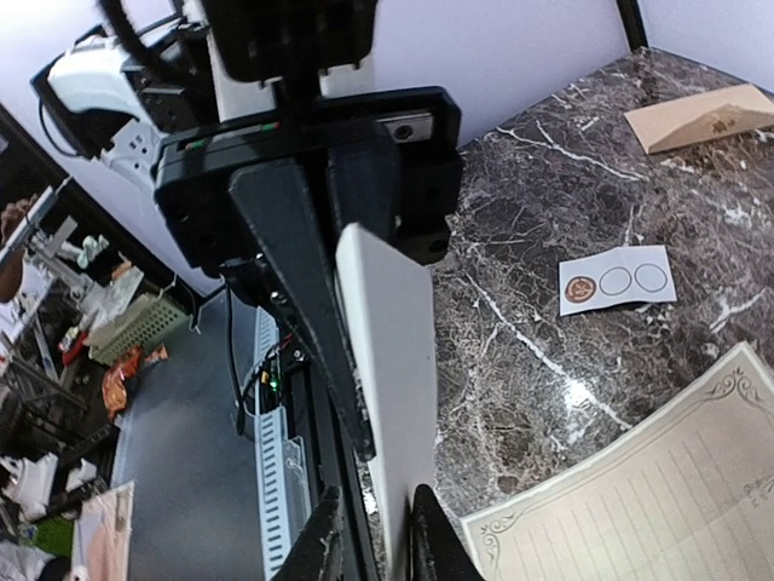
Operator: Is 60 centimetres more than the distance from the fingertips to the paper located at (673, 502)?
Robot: Yes
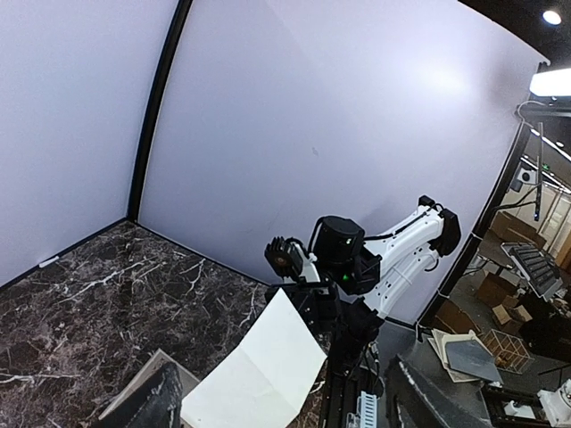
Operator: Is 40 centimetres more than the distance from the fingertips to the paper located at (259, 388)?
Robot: Yes
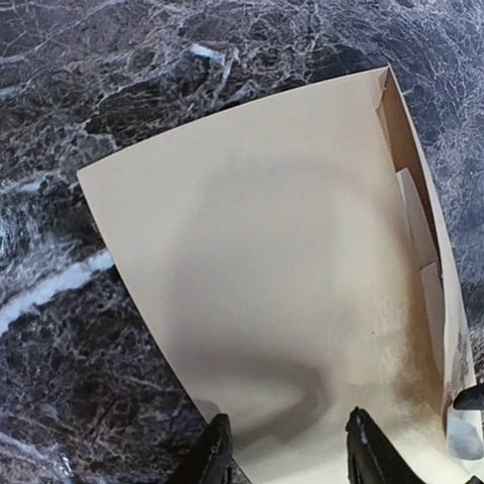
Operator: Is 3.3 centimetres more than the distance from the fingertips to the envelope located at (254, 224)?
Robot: No
